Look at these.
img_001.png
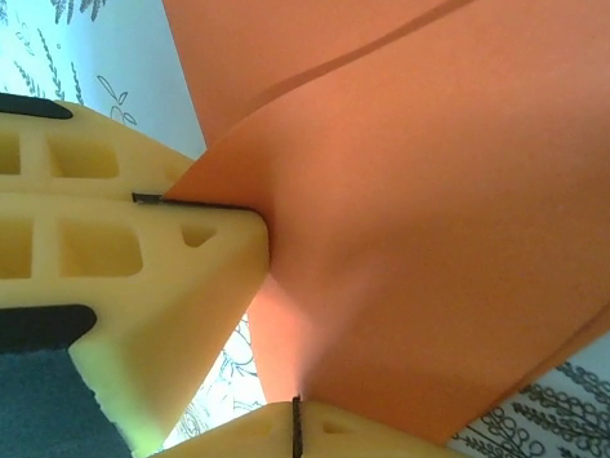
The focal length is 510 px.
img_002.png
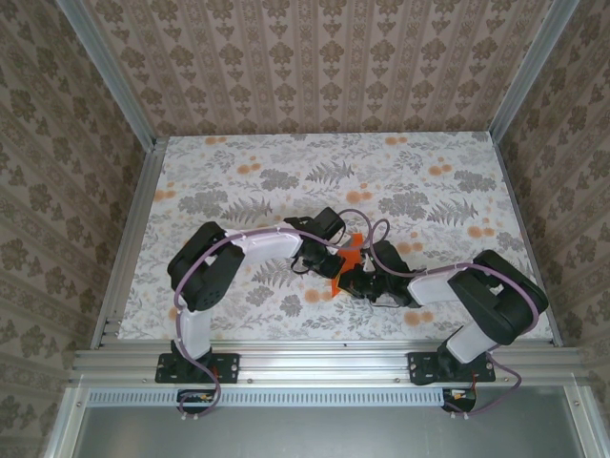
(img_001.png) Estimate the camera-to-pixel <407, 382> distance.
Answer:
That's 0.071 meters.
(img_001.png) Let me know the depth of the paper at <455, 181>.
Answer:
0.056 meters, roughly.
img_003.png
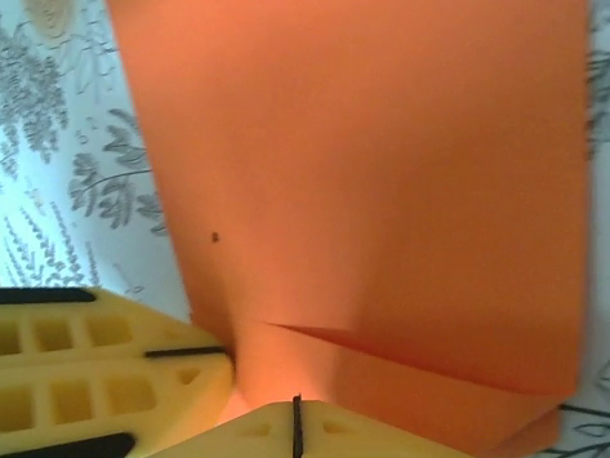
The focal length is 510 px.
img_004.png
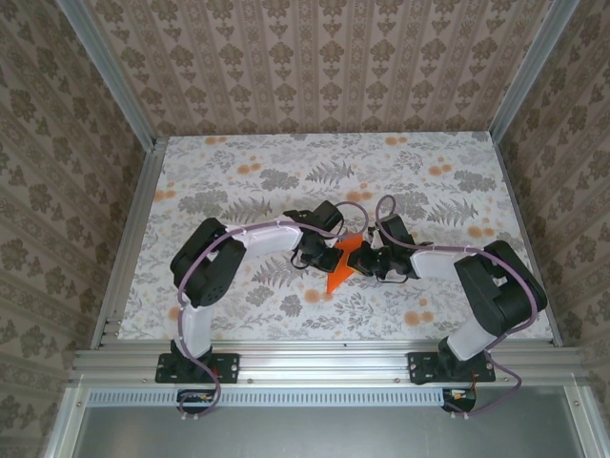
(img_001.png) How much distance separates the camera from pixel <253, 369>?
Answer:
Roughly 0.110 meters from the viewpoint.
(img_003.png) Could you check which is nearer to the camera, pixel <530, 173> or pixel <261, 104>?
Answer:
Pixel <530, 173>, by the look of it.
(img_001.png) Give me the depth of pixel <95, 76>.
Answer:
I'd estimate 0.133 meters.
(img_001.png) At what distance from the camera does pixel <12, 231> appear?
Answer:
Looks like 0.063 meters.
